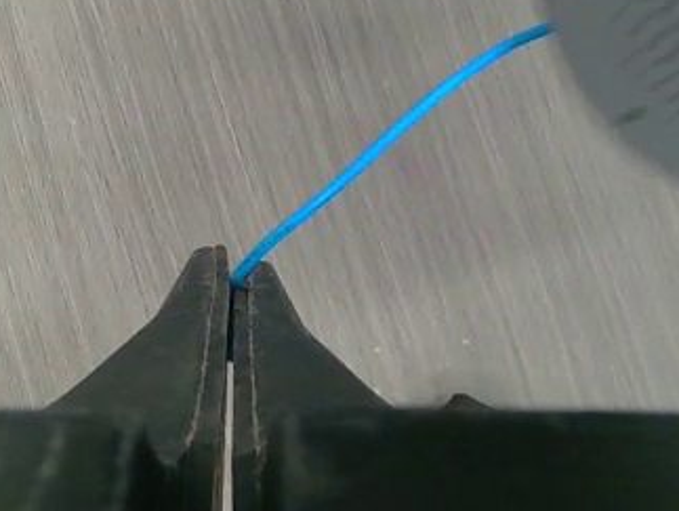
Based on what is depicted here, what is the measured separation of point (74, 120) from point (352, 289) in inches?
6.72

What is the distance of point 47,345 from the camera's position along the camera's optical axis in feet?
1.22

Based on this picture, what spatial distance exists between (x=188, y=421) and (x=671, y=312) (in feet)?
1.76

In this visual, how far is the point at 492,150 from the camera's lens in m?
0.51

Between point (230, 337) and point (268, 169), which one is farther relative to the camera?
point (268, 169)

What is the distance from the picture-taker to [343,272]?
0.45 meters

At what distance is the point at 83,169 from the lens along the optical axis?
1.270ft

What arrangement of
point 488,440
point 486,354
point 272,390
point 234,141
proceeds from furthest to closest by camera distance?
1. point 486,354
2. point 234,141
3. point 272,390
4. point 488,440

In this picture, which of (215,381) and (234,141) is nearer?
(215,381)

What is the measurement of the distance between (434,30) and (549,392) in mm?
225

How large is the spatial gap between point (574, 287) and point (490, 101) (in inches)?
4.89

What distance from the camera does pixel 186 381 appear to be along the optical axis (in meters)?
0.09

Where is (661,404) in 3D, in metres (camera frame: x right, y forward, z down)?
(0.198, 0.546, 0.091)

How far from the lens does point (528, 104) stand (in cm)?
52.8

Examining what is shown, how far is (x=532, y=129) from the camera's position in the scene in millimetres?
527

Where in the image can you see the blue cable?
(383, 141)

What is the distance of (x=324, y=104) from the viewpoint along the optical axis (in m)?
0.46

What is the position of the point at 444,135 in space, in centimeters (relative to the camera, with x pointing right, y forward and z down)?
(6.1, 49.3, -7.1)
